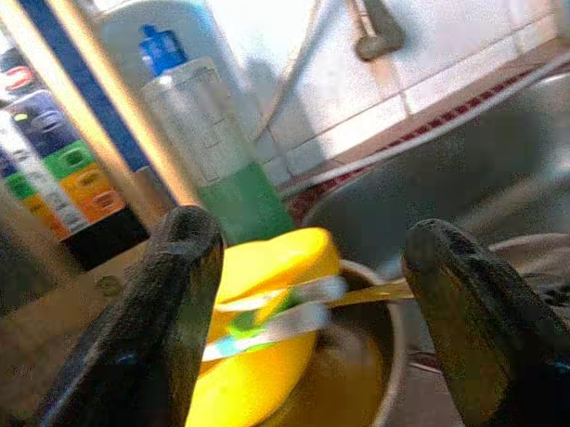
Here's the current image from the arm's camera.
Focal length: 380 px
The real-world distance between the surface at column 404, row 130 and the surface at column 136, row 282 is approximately 47.4 centimetres.
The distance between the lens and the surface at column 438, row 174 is 46.0 centimetres.
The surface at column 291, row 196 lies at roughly 44.6 centimetres from the camera.
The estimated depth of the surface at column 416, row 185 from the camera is 45.6 centimetres.
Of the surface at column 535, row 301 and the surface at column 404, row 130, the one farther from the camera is the surface at column 404, row 130.
